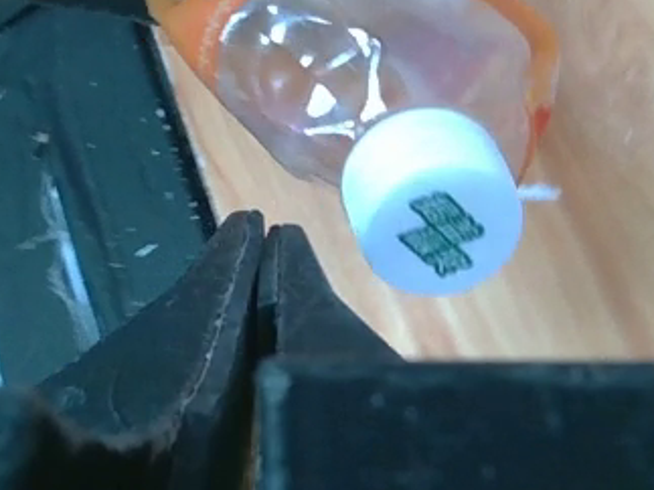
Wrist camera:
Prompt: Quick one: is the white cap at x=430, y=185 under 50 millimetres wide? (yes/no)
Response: Yes.

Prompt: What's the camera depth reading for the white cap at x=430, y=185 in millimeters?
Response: Around 143 millimetres.

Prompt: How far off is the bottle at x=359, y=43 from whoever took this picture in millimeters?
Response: Around 168 millimetres.

